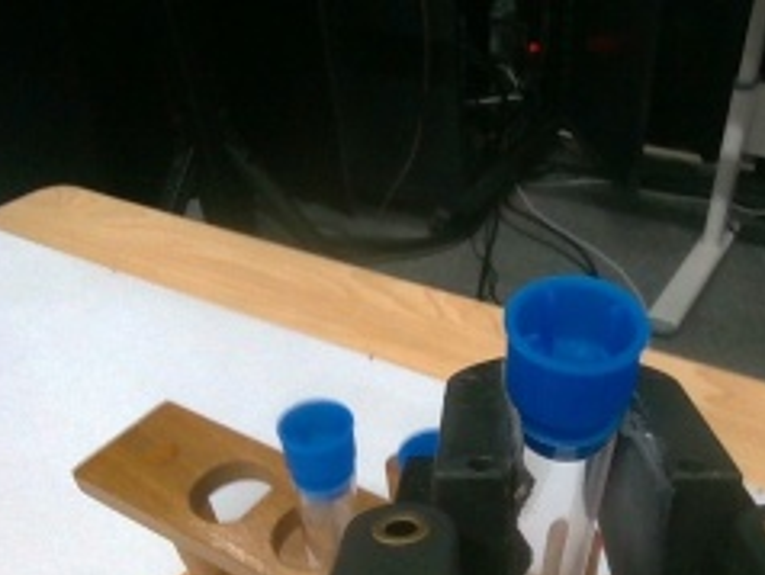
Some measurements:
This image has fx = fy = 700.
Looking at the blue cap @ (x=576, y=316), how wide is it? Roughly is fine. Reply in plain English.
To grasp the blue cap @ (x=576, y=316), the gripper must open about 14 mm.
So how long's the blue cap @ (x=576, y=316)? Roughly is fine. Reply in plain English.
Taking its longest dimension, the blue cap @ (x=576, y=316) measures about 20 mm.
